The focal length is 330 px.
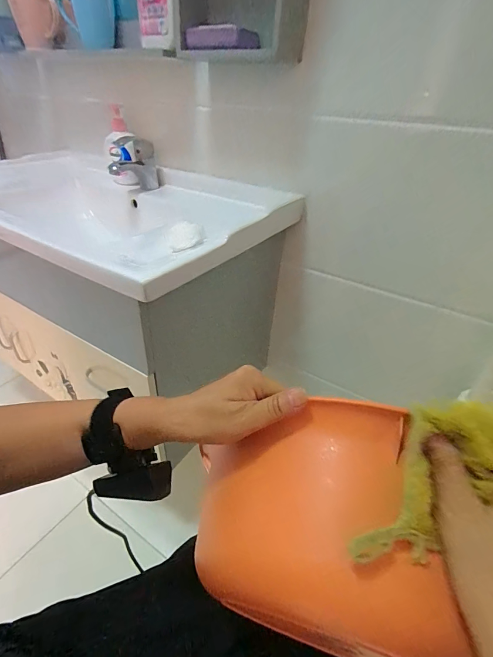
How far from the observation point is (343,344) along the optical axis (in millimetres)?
806

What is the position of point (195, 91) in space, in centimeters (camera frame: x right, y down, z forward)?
(-12.2, -55.6, 77.8)

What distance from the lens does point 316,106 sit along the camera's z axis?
77.7 centimetres

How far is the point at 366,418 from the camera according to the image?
0.244 metres

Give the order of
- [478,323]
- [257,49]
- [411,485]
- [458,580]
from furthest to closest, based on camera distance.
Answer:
[478,323]
[257,49]
[411,485]
[458,580]

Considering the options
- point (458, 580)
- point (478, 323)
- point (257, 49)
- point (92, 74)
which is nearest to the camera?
point (458, 580)

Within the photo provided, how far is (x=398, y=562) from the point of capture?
197 mm

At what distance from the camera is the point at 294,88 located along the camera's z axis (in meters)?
0.718

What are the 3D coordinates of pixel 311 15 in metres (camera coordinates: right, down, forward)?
(0.116, -0.560, 0.604)

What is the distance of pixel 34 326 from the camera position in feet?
2.499

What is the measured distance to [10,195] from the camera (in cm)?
85.4

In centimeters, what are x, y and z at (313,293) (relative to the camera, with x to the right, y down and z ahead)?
(16.4, -8.4, 82.0)

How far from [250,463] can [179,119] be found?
940 millimetres

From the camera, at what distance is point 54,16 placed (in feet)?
2.757

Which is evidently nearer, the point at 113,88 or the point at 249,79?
the point at 249,79

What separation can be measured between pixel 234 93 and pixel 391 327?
62.9cm

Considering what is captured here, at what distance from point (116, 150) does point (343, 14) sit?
0.557m

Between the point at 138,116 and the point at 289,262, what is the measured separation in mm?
606

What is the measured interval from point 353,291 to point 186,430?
61.8 centimetres

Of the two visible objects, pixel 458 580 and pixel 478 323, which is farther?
pixel 478 323

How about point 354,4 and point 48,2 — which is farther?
point 48,2

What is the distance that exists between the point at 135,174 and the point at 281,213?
411mm

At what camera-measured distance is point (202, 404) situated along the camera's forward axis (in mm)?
262
